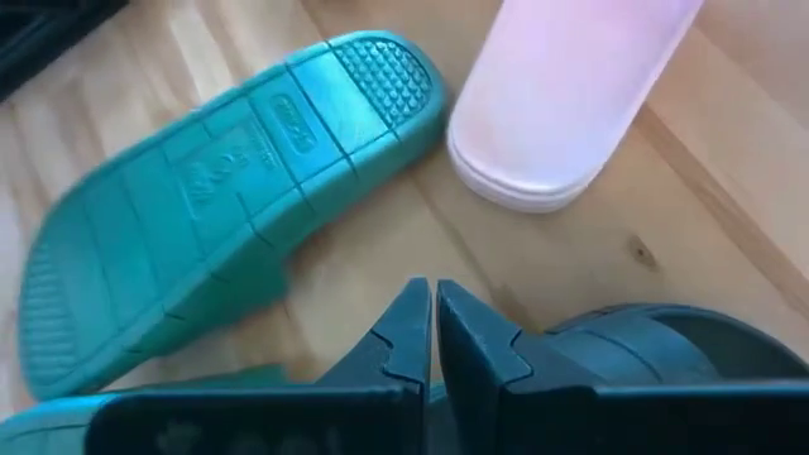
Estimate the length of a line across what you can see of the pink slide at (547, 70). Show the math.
True span: about 8.3 cm
Opposite edges: (488, 35), (631, 121)
Apparent span = sqrt((631 - 488)^2 + (121 - 35)^2) = 167 px
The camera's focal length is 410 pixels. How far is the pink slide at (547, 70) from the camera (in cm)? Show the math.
Distance = focal length * true span / apparent span = 410 * 8.3 / 167 = 20.4 cm
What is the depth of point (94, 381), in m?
0.183
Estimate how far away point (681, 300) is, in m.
0.185
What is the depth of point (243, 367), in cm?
23.6
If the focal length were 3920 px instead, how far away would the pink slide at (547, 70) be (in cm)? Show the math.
Distance = focal length * true span / apparent span = 3920 * 8.3 / 167 = 194.8 cm
